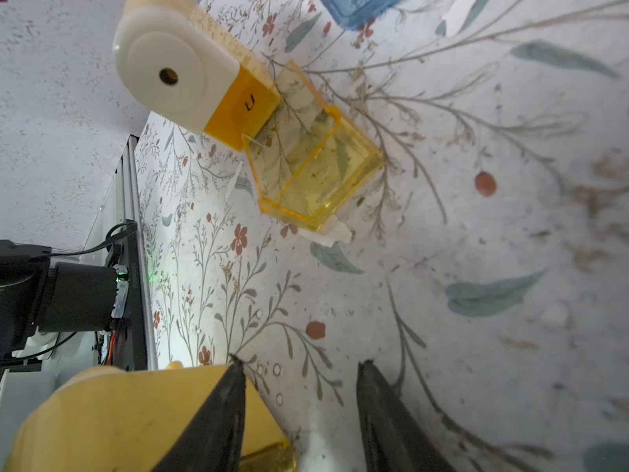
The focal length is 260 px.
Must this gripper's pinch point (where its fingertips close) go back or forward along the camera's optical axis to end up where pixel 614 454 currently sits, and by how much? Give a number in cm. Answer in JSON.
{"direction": "back", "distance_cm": 3.3}

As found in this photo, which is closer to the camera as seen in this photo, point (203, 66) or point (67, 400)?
point (67, 400)

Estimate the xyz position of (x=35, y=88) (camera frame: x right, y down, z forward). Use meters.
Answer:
(-0.413, -0.203, 0.365)

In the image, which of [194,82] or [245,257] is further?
[245,257]

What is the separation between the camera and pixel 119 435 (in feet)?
0.272

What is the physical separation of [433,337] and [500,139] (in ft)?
0.212

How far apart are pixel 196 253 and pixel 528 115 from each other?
0.685 feet

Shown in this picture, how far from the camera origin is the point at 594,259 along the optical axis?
0.071 meters

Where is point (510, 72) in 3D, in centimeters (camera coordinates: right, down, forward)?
(6.6, -5.2, 9.2)

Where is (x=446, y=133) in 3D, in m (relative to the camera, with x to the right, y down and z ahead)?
(0.049, -0.036, 0.101)

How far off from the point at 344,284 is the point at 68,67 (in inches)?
20.59

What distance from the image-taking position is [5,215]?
0.441 meters

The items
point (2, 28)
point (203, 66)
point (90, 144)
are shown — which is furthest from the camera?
point (90, 144)

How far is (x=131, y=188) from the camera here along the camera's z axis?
1.251ft

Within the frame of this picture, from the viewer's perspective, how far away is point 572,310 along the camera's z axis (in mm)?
72

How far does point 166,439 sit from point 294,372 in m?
0.054

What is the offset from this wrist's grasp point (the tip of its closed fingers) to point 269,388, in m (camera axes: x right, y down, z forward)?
(-0.019, 0.021, 0.035)

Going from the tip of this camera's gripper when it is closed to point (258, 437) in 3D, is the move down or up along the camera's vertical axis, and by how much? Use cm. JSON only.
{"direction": "down", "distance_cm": 2.8}

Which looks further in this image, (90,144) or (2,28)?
(90,144)

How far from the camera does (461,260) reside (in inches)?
3.53

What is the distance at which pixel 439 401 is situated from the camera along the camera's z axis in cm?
8.6

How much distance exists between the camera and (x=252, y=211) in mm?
170

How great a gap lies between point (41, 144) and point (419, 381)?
1.989 ft

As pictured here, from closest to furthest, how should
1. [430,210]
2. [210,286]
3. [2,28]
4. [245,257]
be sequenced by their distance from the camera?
[430,210], [245,257], [210,286], [2,28]

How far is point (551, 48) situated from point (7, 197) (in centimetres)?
69.4

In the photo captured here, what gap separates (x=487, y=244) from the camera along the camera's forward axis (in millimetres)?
86

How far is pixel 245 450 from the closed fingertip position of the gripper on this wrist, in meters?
0.034
